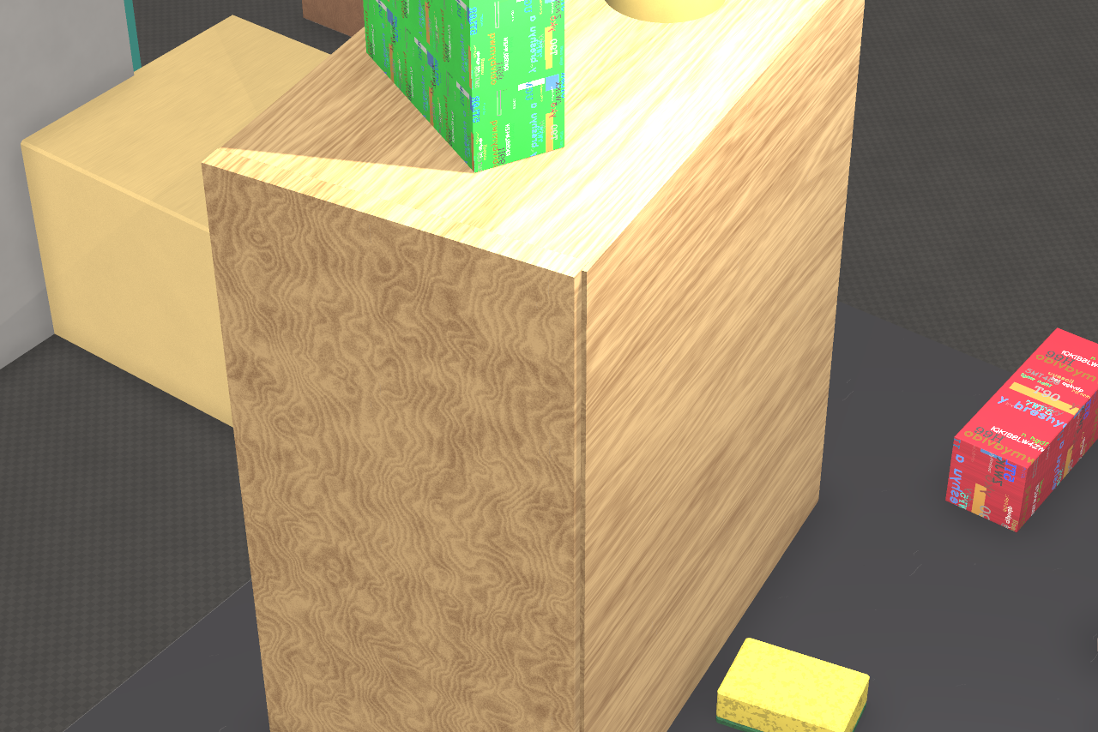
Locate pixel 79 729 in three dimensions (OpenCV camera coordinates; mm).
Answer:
(-366, 284, 1741)

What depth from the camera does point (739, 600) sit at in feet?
5.952

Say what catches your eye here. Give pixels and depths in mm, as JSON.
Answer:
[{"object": "sponge", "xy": [789, 693], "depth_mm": 1720}]

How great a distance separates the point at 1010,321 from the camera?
315.1 cm

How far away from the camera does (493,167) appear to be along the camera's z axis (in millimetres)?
1397

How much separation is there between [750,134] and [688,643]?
0.431 m

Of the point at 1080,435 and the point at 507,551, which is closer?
the point at 507,551

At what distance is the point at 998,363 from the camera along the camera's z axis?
3.076 metres

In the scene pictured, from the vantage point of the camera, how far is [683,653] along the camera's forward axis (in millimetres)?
1715

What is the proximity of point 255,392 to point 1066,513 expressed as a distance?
2.562 feet

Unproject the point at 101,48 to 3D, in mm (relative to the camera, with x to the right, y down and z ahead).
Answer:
(-600, -426, 2996)

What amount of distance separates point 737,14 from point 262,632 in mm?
570

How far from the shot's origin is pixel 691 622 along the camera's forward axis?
171.1 centimetres

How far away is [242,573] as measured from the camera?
2.758m

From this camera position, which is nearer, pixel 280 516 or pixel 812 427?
pixel 280 516

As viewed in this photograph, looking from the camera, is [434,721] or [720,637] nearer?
[434,721]

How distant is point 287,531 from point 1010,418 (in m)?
0.677

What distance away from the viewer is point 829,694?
1.718 metres
